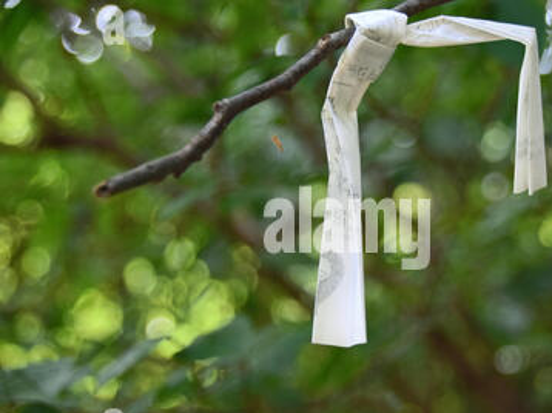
1. I'd like to know which is nearer the camera: the spot at column 521, row 8 or the spot at column 529, row 74.
The spot at column 529, row 74, it seems.
2. Checking: how far is the hanging paper ribbon at column 347, row 159 from my camera right now, in centimetres?
Roughly 35.6cm from the viewpoint.
3. The spot at column 204, row 349 vs the spot at column 330, row 233: is the first one nearer the camera?
No.
4. distance the spot at column 521, row 8 and the spot at column 529, row 74
I need it in centimetres.
About 9.0cm.
5. how far between the spot at column 204, row 349 and the hanging paper ribbon at column 347, row 159
I need it in centimetres.
I get 15.1cm.
